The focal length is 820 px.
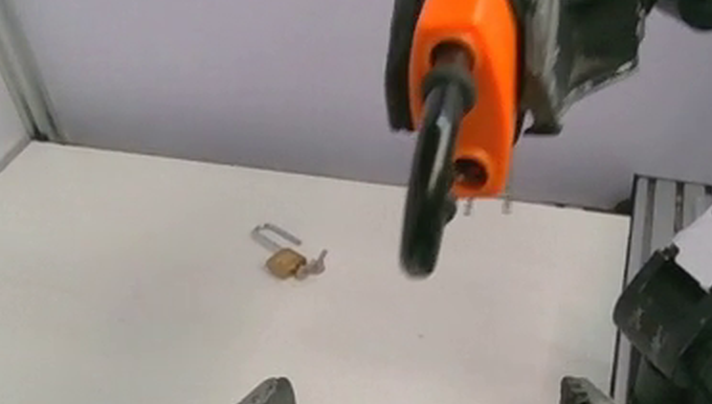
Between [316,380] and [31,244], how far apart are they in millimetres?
368

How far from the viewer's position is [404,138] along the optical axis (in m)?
0.934

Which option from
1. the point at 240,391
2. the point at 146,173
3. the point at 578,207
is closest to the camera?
the point at 240,391

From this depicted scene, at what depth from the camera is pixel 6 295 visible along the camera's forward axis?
821 millimetres

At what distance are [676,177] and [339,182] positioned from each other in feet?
1.194

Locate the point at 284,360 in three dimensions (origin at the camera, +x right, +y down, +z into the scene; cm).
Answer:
(-6.1, 14.0, 71.8)

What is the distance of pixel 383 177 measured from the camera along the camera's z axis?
0.974 meters

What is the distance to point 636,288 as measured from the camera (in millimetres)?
559

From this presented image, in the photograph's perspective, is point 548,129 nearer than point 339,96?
Yes

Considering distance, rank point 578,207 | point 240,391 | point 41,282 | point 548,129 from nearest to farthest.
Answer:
point 548,129 < point 240,391 < point 41,282 < point 578,207

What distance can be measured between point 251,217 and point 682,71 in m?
0.459

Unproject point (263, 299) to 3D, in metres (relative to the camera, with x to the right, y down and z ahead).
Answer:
(-0.086, 0.093, 0.782)

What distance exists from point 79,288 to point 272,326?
20.5 cm

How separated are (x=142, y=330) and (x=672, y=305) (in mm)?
470

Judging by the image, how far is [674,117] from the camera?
0.822 meters

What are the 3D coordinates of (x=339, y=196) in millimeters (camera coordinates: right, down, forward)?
(-15, -4, 898)

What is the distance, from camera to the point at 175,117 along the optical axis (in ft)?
3.336

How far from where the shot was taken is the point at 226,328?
756 millimetres

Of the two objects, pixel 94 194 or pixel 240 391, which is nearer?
pixel 240 391

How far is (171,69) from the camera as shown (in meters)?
0.977

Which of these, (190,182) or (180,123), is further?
(180,123)

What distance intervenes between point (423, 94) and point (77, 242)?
2.542ft

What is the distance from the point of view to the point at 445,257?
80.4cm
